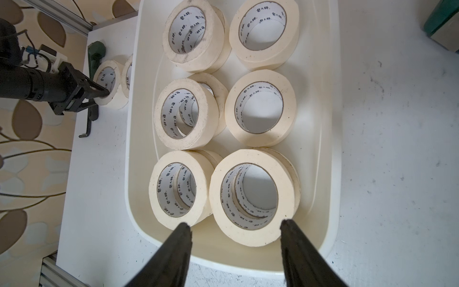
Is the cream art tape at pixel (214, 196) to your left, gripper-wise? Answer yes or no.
yes
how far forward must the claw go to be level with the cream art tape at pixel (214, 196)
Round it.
11 cm
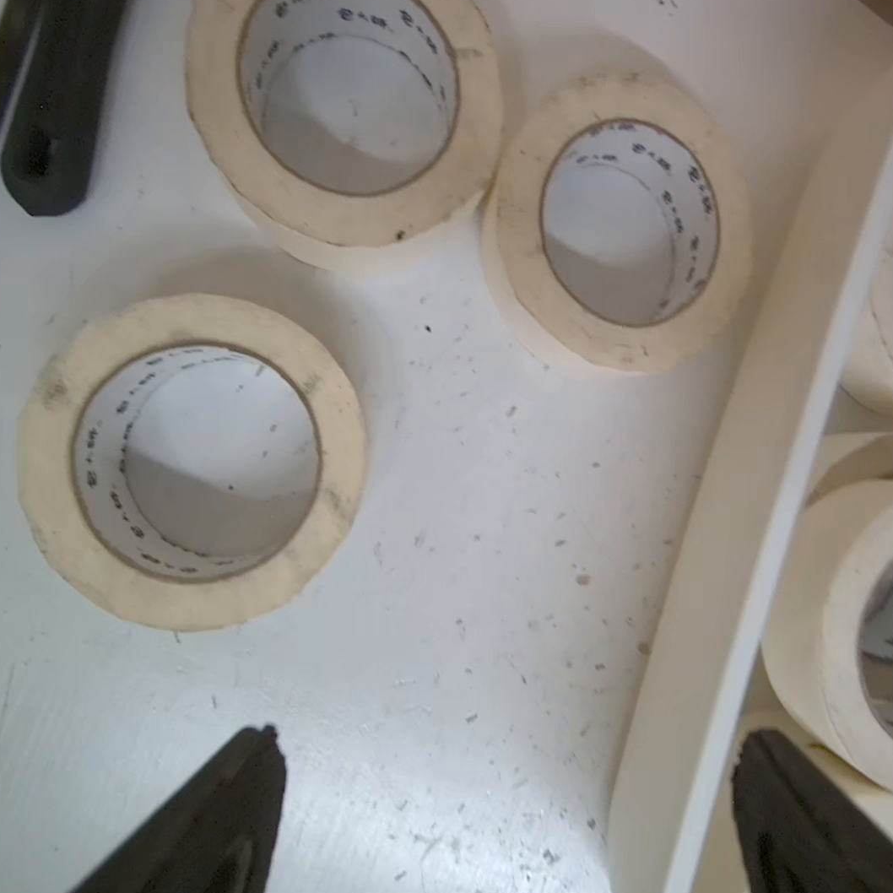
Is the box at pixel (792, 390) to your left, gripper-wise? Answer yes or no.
no
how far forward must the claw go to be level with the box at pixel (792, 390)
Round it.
12 cm
